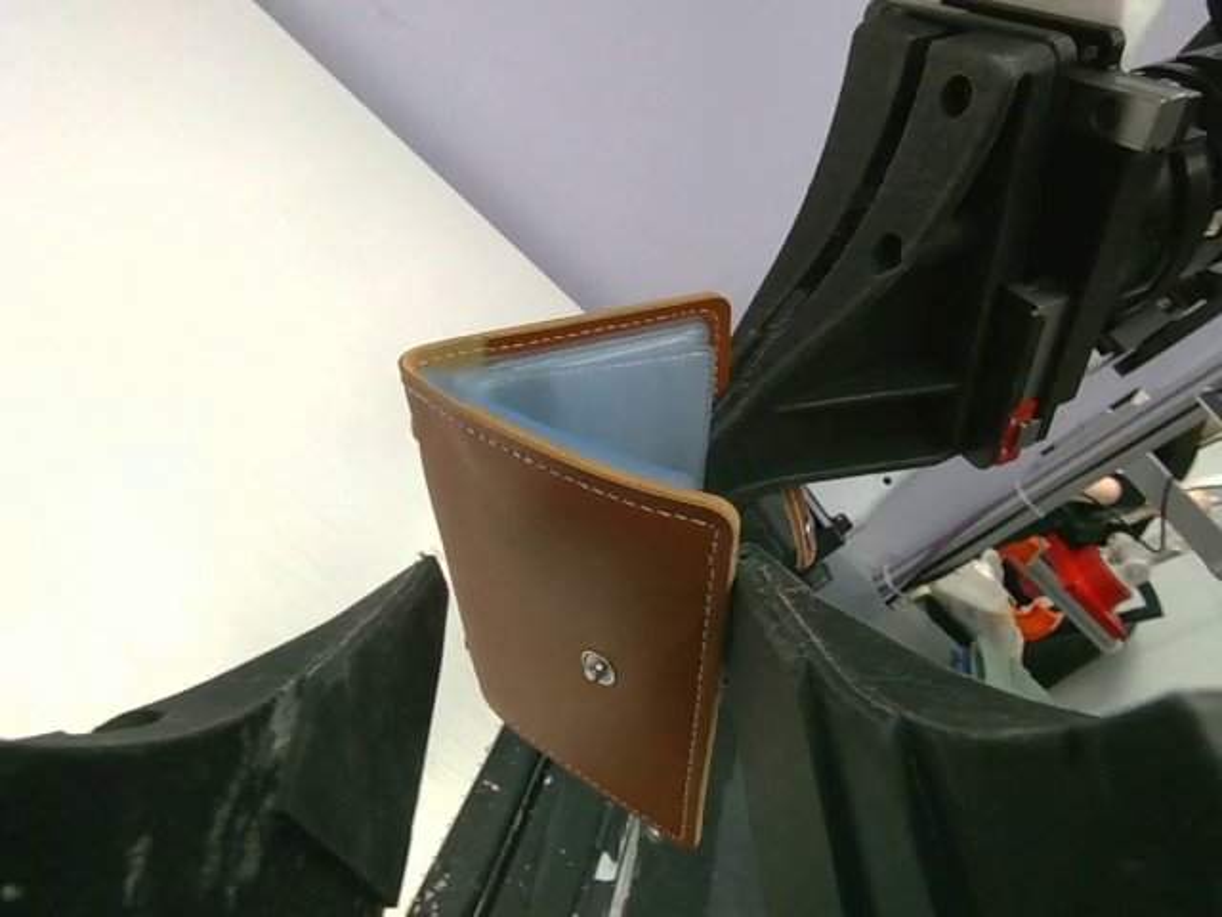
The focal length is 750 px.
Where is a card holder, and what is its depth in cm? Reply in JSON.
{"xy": [545, 409], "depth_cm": 16.7}
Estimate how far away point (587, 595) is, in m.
0.139
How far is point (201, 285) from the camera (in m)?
0.454
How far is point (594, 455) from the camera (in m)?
0.170
